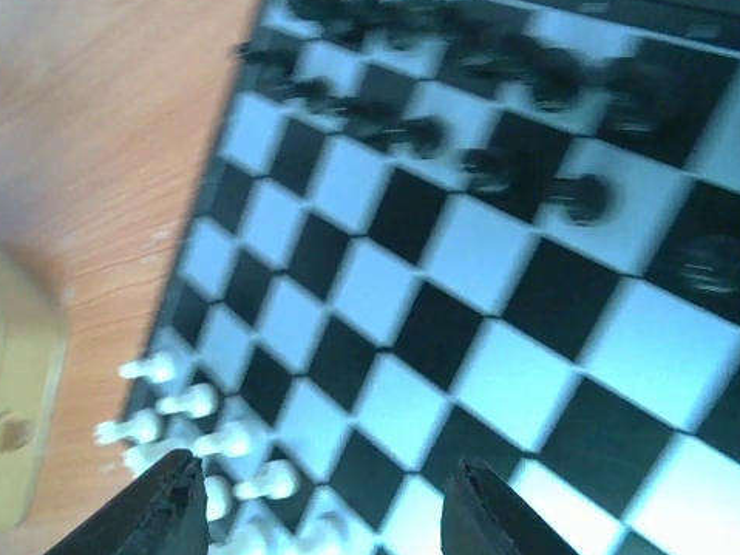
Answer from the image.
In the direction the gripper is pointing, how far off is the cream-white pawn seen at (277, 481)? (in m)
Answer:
~0.112 m.
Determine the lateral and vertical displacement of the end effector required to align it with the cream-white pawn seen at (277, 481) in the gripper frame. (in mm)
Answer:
22 mm left, then 120 mm down.
